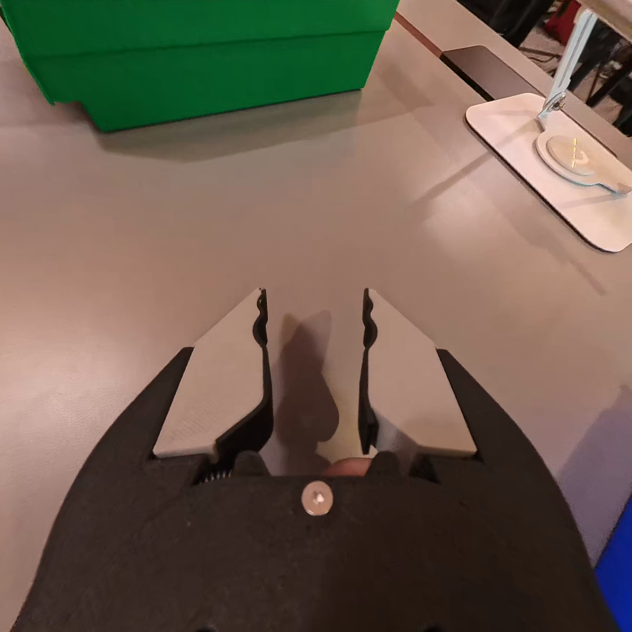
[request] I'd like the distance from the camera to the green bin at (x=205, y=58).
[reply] 7.7 in from the camera.
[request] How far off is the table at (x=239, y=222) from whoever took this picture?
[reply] That's 7.9 in.
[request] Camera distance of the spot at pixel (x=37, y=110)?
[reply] 8.1 in from the camera.
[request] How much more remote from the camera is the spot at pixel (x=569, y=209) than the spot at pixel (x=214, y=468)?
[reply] Something like 8.3 in.
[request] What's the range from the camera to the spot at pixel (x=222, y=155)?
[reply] Roughly 8.7 in.
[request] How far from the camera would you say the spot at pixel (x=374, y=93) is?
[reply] That's 11.8 in.
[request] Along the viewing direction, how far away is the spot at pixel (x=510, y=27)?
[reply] 54.2 in or so.
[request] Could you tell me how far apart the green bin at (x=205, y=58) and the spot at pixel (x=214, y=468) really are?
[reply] My estimate is 10.6 in.
